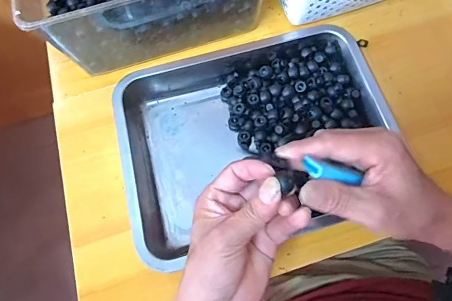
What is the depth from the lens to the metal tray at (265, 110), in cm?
45.8
